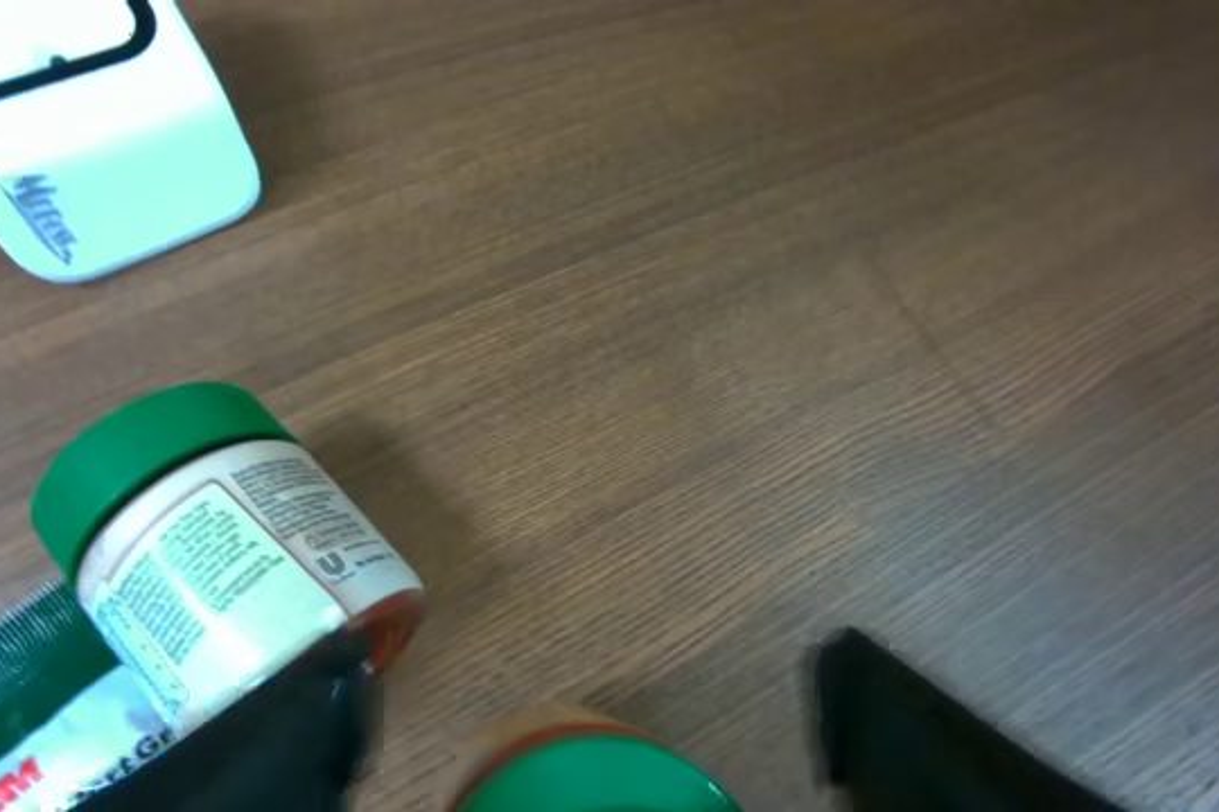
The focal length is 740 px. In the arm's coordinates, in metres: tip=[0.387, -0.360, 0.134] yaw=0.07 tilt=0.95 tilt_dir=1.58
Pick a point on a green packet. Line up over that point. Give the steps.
Green packet: at (21, 722)
Spot straight below the gripper: (555, 741)
Offset right in the picture: about -0.143 m
Offset up in the picture: about 0.000 m
Picture right, in the arm's axes = (cos(yaw), sin(yaw)) = (cos(0.07), sin(0.07)) = (0.998, 0.070)
Picture up, in the arm's axes = (-sin(yaw), cos(yaw)) = (-0.070, 0.998)
Move = offset right * picture right + offset up * picture up = -0.143 * (0.998, 0.070) + 0.000 * (-0.070, 0.998) = (-0.143, -0.010) m
New position = tip + move = (0.387, -0.360) + (-0.143, -0.010) = (0.244, -0.370) m
Length of the move = sqrt((-0.143)^2 + (-0.010)^2) = 0.143 m
Lined up before the move (within 0.02 m)? 0.143 >= 0.02, so no
